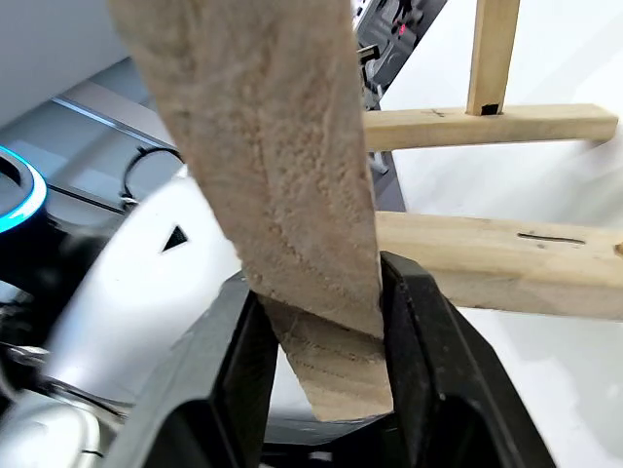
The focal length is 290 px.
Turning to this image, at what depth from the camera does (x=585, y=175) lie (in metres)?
0.248

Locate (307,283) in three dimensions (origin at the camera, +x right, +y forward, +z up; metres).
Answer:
(-0.003, 0.068, -0.008)

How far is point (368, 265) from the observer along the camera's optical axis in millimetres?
67

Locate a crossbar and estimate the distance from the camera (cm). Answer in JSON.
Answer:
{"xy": [486, 126], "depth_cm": 24.1}

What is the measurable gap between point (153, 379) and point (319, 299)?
0.122ft

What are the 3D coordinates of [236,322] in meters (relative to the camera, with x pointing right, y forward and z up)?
(-0.018, 0.062, -0.016)

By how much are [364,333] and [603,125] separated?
29.1 cm

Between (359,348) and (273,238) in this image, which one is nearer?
(273,238)

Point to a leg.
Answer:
(493, 49)

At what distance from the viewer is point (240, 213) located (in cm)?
6.0

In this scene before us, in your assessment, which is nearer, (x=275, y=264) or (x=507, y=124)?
(x=275, y=264)

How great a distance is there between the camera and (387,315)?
2.92 inches

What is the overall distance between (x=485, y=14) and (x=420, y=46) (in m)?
0.561

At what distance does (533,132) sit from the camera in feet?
0.785

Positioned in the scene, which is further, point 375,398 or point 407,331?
point 375,398

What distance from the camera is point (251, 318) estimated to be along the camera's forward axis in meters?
0.065

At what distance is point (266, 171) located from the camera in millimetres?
57

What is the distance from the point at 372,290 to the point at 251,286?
28mm

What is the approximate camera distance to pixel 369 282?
69 millimetres
